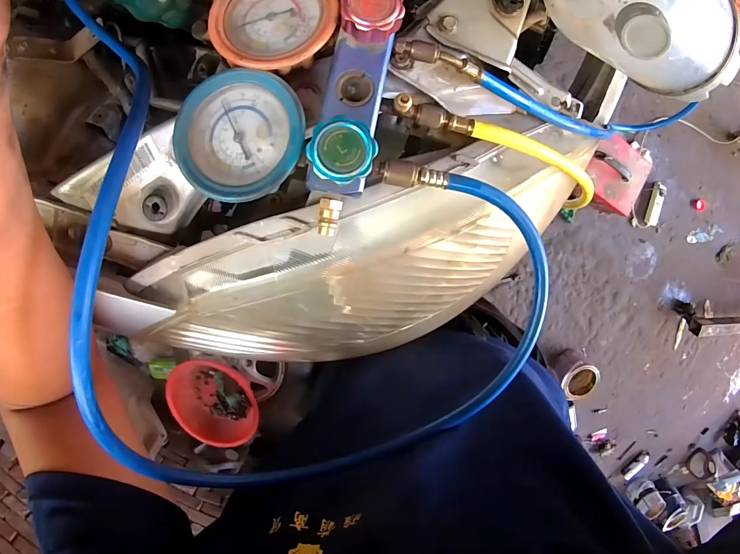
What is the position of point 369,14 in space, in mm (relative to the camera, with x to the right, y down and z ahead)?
(-2, -143, 189)

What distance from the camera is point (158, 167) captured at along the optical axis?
258 millimetres

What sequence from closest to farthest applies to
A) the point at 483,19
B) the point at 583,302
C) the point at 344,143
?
the point at 344,143
the point at 483,19
the point at 583,302

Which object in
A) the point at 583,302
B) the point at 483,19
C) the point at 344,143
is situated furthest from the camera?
the point at 583,302

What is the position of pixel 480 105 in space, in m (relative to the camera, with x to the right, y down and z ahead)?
(0.085, -0.134, 0.289)

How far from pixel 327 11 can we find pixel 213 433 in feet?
5.216

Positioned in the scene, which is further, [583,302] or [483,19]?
[583,302]

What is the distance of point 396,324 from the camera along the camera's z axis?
36.2 centimetres

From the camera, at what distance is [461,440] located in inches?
11.35

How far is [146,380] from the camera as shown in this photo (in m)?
1.619

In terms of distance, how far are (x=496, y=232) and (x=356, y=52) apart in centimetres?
17.2

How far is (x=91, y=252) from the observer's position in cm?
15.0

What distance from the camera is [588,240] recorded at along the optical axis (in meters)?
1.437

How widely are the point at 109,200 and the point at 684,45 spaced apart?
1.297ft

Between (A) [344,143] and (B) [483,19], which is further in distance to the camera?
(B) [483,19]

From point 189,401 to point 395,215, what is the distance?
1425 mm

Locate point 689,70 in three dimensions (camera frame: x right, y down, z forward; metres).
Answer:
(0.266, -0.167, 0.227)

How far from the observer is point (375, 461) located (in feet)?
0.868

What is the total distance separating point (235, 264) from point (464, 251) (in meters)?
0.166

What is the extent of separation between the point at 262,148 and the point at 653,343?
1.986m

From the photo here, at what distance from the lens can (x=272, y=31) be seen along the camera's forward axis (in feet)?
0.713

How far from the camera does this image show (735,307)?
1458 mm
